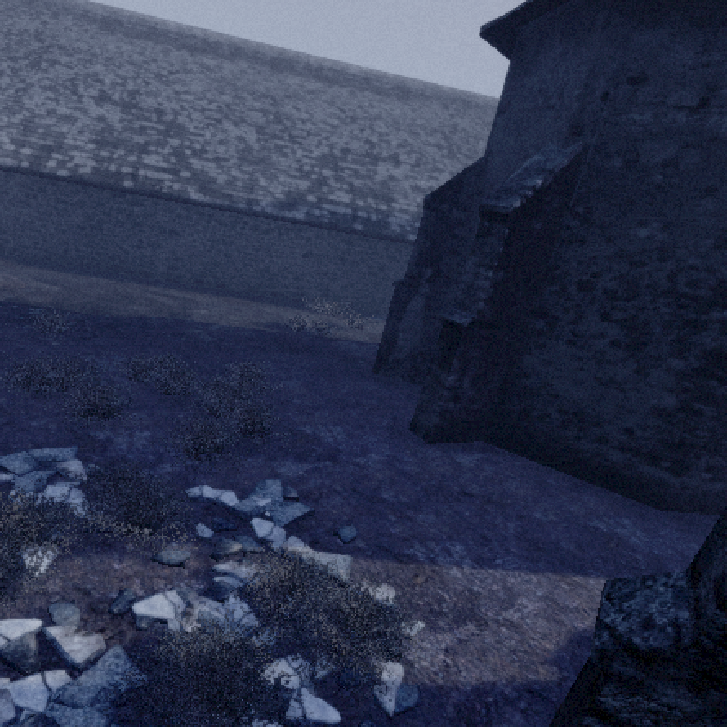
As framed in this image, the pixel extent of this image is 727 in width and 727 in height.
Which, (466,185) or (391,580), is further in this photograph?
(466,185)

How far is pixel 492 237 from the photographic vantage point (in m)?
8.87

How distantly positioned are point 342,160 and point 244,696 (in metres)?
19.7

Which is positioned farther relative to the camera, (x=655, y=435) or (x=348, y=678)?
(x=655, y=435)

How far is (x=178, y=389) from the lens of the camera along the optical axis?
8.57 m

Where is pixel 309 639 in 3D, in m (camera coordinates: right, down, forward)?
(-0.49, 2.44, 4.40)

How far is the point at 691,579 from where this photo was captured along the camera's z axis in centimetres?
245

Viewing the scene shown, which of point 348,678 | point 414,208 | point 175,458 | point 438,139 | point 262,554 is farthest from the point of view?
point 438,139

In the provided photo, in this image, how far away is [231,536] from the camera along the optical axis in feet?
18.6

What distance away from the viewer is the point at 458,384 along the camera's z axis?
9.38 metres

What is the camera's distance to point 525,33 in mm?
10829

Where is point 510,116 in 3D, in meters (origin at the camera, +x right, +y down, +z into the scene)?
(2.72, -4.67, 10.85)

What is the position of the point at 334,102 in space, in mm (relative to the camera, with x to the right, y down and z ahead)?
(-1371, -10603, 22332)

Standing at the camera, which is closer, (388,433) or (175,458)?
(175,458)

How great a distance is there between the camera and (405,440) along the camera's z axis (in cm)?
946

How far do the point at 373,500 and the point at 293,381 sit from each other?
14.9ft

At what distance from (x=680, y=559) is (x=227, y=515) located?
247 inches

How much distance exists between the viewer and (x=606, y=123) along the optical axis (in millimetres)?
8678

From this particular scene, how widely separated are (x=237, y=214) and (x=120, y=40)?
921 centimetres

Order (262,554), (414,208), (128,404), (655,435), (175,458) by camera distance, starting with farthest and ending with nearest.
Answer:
(414,208) > (655,435) > (128,404) > (175,458) > (262,554)

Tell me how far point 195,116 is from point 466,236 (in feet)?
42.7

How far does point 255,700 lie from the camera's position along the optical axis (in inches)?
138

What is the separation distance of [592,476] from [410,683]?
619 cm
